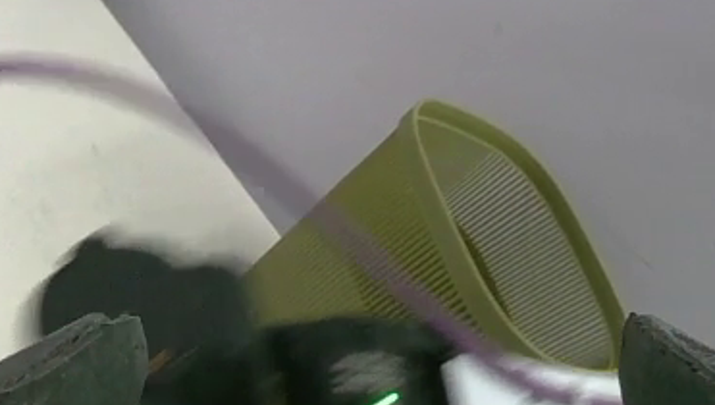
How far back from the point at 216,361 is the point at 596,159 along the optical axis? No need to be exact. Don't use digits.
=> sixty centimetres
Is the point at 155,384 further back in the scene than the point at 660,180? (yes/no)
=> no
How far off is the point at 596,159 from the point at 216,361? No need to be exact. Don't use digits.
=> sixty-seven centimetres
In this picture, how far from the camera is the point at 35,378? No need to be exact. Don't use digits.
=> eleven centimetres
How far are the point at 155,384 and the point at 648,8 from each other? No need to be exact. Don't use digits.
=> sixty-nine centimetres
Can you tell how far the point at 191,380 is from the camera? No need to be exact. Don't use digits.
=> twenty-six centimetres
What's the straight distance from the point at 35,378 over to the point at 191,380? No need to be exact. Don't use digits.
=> fifteen centimetres
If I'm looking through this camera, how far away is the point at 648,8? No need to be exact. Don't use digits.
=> eighty centimetres
